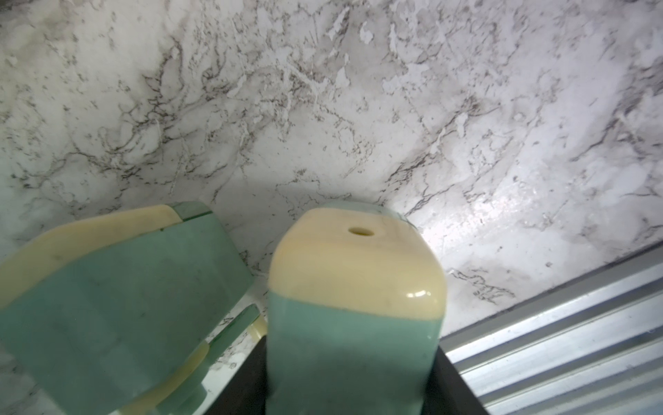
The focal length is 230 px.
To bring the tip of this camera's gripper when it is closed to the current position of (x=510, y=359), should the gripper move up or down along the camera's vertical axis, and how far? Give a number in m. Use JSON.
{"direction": "down", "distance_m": 0.040}

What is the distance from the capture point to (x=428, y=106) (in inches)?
5.18

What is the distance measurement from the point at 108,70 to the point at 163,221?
4.20 inches

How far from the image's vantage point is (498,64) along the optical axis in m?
0.13

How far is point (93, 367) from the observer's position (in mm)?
79

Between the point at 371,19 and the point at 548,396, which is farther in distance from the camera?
the point at 548,396

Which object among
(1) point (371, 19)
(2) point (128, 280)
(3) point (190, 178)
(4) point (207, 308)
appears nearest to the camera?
(2) point (128, 280)

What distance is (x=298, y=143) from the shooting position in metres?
0.14

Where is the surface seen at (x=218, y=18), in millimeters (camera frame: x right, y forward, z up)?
(-68, 131, 103)

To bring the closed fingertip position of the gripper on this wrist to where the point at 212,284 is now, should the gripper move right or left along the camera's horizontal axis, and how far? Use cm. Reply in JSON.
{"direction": "left", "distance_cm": 6.3}

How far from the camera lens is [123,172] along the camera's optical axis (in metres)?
0.15

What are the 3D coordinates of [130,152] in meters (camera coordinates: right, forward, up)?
(-0.133, 0.148, 0.035)

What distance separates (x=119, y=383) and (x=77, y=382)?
15mm

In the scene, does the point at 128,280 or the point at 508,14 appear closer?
the point at 128,280

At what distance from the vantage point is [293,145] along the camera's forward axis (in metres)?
0.14

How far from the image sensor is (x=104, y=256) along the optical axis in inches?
3.16

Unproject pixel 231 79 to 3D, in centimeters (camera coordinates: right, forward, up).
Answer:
(-6.3, 13.6, 7.3)

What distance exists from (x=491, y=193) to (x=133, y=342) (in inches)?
7.02

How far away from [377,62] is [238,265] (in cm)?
13.7

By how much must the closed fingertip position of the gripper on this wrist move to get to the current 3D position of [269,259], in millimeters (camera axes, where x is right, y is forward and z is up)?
(-46, 57, 21)

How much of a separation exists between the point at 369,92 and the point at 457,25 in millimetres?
56

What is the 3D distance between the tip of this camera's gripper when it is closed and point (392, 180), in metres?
0.09

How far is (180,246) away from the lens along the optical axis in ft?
0.36

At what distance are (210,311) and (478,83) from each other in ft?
0.58

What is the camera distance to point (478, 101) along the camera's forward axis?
12.9 cm

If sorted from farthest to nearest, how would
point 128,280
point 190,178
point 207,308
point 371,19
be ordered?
1. point 190,178
2. point 371,19
3. point 207,308
4. point 128,280
